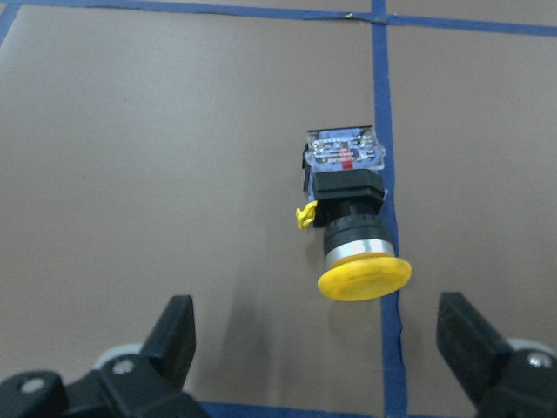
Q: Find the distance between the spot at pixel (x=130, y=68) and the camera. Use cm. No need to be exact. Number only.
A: 25
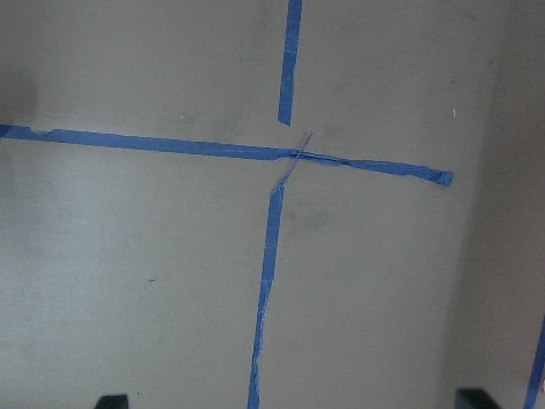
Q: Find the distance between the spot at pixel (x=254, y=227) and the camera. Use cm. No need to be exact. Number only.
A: 42
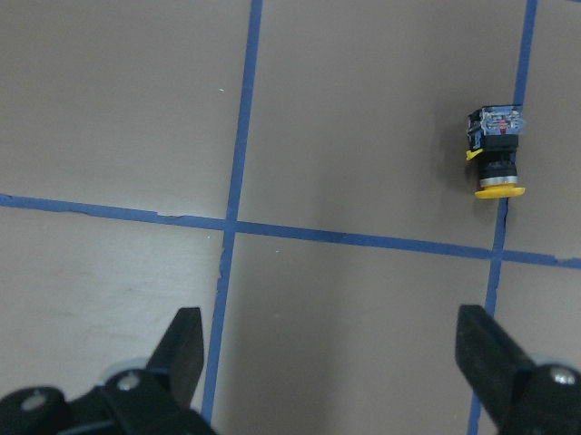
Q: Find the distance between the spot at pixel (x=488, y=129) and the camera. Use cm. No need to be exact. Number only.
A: 35
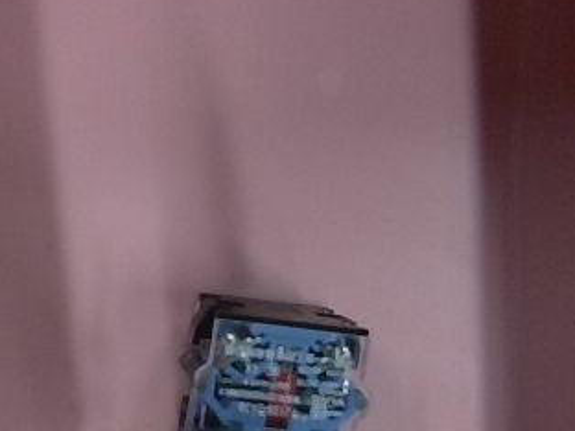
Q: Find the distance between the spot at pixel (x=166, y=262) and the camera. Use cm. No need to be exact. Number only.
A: 19
